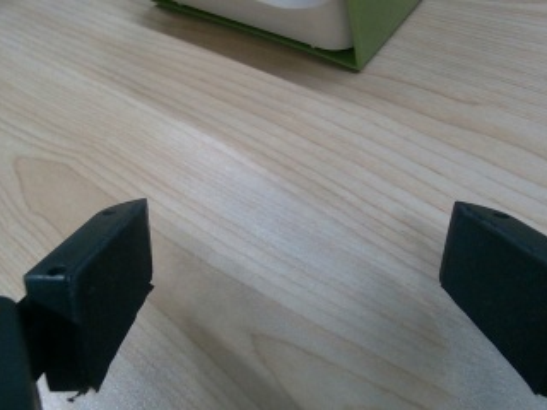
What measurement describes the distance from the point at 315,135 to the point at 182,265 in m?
0.073

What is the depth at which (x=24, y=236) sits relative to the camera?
13.2cm

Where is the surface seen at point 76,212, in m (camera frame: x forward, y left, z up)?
(0.137, 0.074, -0.003)

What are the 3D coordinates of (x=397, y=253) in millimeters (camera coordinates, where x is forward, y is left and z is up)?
(120, -39, -16)

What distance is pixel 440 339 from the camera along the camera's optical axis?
4.11 inches

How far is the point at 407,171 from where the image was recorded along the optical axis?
0.454 feet

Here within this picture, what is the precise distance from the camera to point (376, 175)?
138 mm

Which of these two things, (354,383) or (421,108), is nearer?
(354,383)

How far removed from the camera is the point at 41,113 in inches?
6.70

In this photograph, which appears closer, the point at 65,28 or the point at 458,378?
the point at 458,378

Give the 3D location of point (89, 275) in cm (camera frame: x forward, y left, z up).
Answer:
(6.4, 3.3, -1.3)

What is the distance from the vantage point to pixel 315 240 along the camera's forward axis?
0.407 ft

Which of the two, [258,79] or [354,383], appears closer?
[354,383]

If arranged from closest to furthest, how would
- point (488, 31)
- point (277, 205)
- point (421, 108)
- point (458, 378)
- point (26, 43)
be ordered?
point (458, 378) < point (277, 205) < point (421, 108) < point (488, 31) < point (26, 43)

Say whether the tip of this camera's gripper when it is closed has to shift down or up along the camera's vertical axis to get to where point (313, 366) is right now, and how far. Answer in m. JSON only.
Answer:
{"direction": "down", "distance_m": 0.038}

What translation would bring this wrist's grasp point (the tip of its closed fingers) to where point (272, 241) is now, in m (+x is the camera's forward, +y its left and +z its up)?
(0.012, 0.005, -0.006)

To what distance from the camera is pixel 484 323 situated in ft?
0.264

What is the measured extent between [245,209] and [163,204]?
0.031 m

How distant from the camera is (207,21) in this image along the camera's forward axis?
205 mm

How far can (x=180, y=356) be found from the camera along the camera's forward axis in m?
0.105

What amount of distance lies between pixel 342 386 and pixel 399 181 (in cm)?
7.3

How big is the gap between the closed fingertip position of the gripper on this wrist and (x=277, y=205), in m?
0.021

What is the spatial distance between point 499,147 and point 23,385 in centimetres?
15.8

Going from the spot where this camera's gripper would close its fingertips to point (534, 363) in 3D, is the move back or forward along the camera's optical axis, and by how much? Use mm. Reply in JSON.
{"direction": "back", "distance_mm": 44}

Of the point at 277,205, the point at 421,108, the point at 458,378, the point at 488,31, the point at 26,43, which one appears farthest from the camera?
the point at 26,43

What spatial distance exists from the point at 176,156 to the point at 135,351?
2.99 inches

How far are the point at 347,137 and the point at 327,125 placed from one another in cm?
1.0
